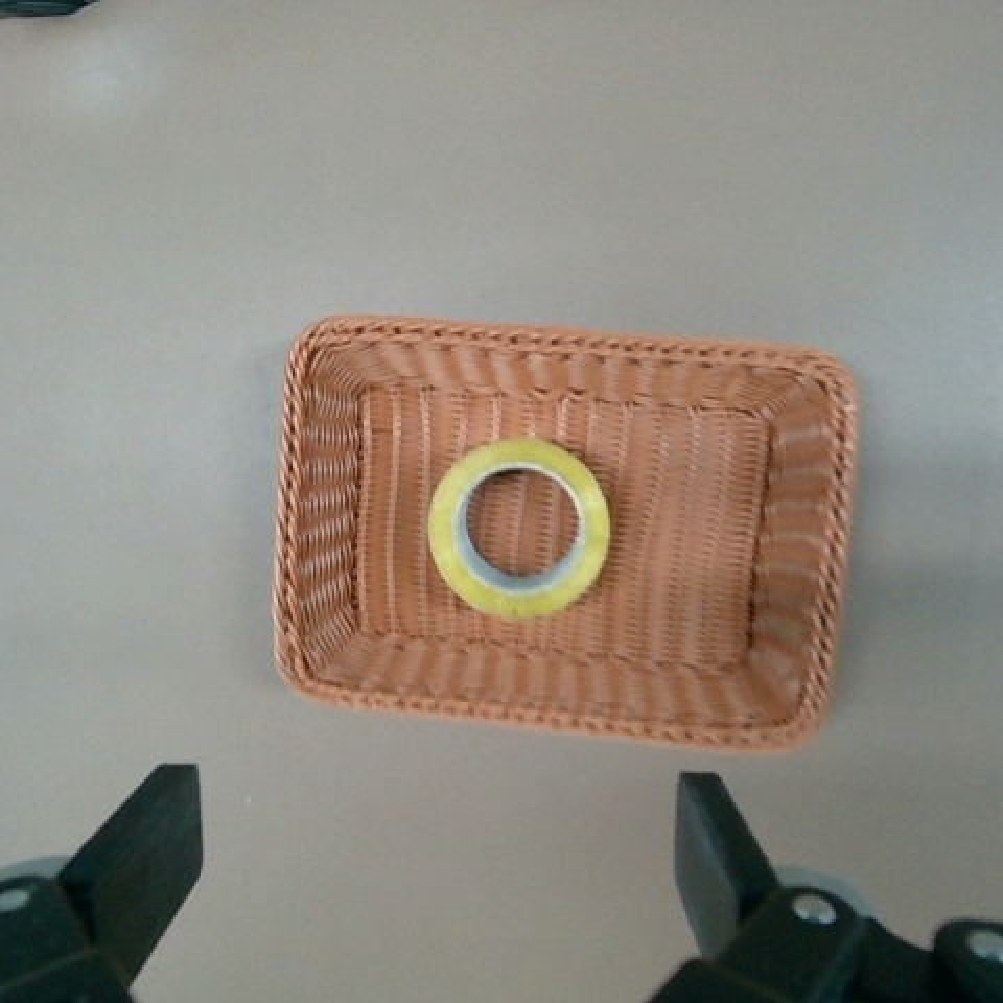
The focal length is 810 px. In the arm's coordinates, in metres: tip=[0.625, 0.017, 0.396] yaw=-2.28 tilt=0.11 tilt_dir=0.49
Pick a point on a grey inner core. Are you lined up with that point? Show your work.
Grey inner core: pixel (510, 584)
Going straight down, the gripper lands at: (533, 577)
Gap right in the image: about -0.014 m
Gap up in the image: about -0.003 m
Image right, in the arm's axes = (cos(yaw), sin(yaw)) = (cos(-2.28), sin(-2.28)) = (-0.651, -0.759)
Image up, in the arm's axes = (-sin(yaw), cos(yaw)) = (0.759, -0.651)
Move = gap right * image right + gap up * image up = -0.014 * (-0.651, -0.759) + (-0.003) * (0.759, -0.651) = (0.007, 0.013) m
Target = tip + move = (0.625, 0.017) + (0.007, 0.013) = (0.632, 0.030) m
Length of the move = sqrt(0.007^2 + 0.013^2) = 0.015 m
Lined up (within 0.02 m)? 0.015 < 0.02, so yes
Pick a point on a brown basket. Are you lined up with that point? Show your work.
Brown basket: pixel (719, 444)
Going straight down, the gripper lands at: (533, 577)
Gap right in the image: about 0.123 m
Gap up in the image: about 0.085 m
Image right, in the arm's axes = (cos(yaw), sin(yaw)) = (cos(-2.28), sin(-2.28)) = (-0.651, -0.759)
Image up, in the arm's axes = (-sin(yaw), cos(yaw)) = (0.759, -0.651)
Move = gap right * image right + gap up * image up = 0.123 * (-0.651, -0.759) + 0.085 * (0.759, -0.651) = (-0.016, -0.149) m
Target = tip + move = (0.625, 0.017) + (-0.016, -0.149) = (0.609, -0.132) m
Length of the move = sqrt((-0.016)^2 + (-0.149)^2) = 0.150 m
Lined up (within 0.02 m)? 0.150 >= 0.02, so no
